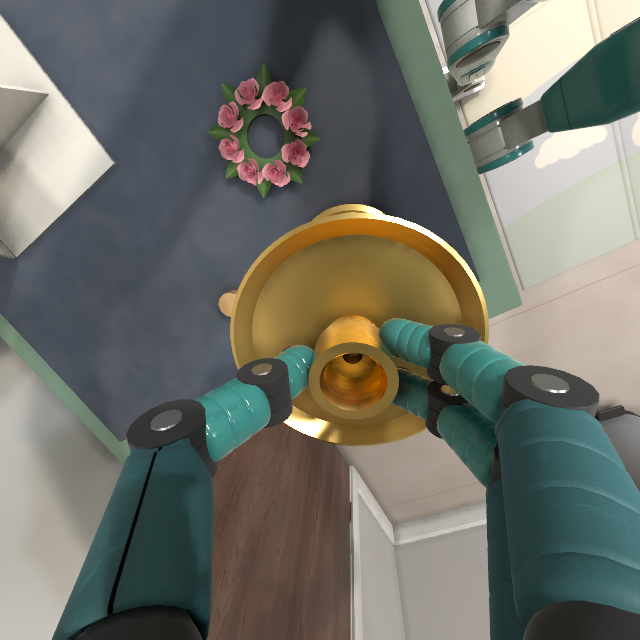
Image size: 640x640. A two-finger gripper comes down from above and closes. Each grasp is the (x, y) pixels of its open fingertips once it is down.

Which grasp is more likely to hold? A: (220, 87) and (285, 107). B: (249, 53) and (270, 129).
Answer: B

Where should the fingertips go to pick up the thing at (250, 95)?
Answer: [[241, 56], [262, 135]]

